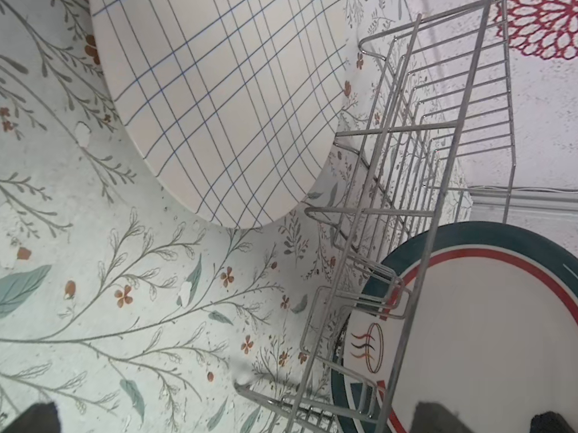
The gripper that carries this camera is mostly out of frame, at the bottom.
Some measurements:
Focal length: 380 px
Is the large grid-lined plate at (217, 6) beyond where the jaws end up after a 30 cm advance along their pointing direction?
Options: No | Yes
No
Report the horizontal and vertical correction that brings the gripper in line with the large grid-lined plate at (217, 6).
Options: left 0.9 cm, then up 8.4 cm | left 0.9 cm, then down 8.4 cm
left 0.9 cm, then up 8.4 cm
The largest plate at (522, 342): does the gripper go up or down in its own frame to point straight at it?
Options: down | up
down
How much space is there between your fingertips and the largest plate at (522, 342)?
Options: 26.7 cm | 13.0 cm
26.7 cm
